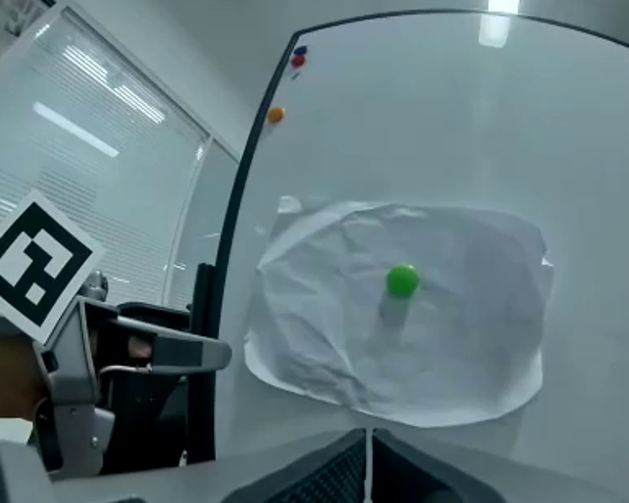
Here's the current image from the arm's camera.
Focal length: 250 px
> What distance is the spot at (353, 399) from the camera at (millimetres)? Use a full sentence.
The z-distance from the camera to the spot at (353, 399) is 195 millimetres.
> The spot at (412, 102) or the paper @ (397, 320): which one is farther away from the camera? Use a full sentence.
Between the spot at (412, 102) and the paper @ (397, 320), the one lying at greater depth is the spot at (412, 102).
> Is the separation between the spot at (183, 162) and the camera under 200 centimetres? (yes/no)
Yes
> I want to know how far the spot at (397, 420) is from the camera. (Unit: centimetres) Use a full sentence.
The estimated depth of the spot at (397, 420) from the camera is 17.2 centimetres.
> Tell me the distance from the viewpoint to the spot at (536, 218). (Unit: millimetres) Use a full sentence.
Seen from the camera, the spot at (536, 218) lies at a depth of 188 millimetres.
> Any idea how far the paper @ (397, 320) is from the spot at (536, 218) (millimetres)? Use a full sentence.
As the crow flies, the paper @ (397, 320) to the spot at (536, 218) is 178 millimetres.
